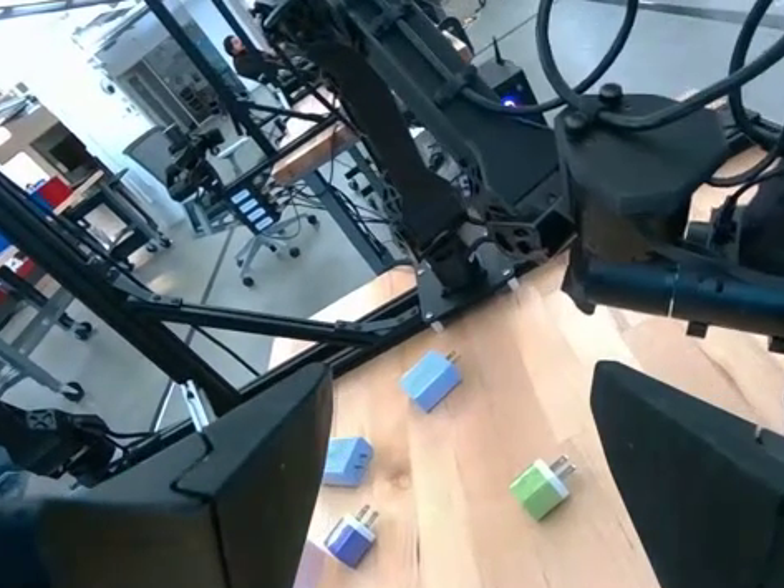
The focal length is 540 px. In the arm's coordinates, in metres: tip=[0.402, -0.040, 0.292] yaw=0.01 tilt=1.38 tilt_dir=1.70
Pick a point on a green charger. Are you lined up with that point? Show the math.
Green charger: pixel (541, 489)
Going straight down, the gripper lands: below the picture
Gap right in the picture ≈ -0.072 m
Gap up in the picture ≈ 0.177 m
Picture right, in the arm's axes = (cos(yaw), sin(yaw)) = (cos(0.01), sin(0.01)) = (1.000, 0.010)
Picture up, in the arm's axes = (-sin(yaw), cos(yaw)) = (-0.010, 1.000)
Move = gap right * picture right + gap up * picture up = -0.072 * (1.000, 0.010) + 0.177 * (-0.010, 1.000) = (-0.074, 0.176) m
New position = tip + move = (0.402, -0.040) + (-0.074, 0.176) = (0.328, 0.136) m
Length of the move = sqrt((-0.074)^2 + 0.176^2) = 0.191 m
Lined up (within 0.02 m)? 0.191 >= 0.02, so no
